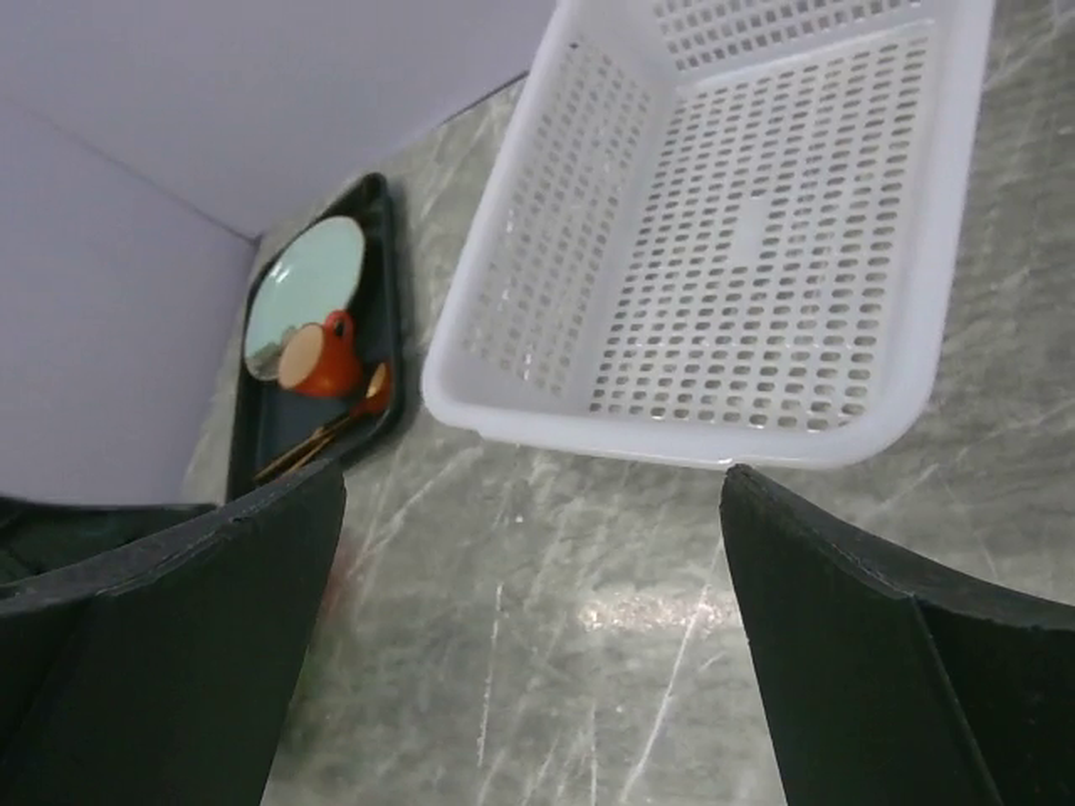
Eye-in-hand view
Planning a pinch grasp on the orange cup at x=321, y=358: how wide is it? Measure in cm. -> 6.5cm.
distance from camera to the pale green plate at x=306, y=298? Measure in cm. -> 72.2cm.
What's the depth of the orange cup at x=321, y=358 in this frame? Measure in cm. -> 57.3cm.
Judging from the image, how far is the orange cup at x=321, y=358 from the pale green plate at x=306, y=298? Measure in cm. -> 18.1cm.
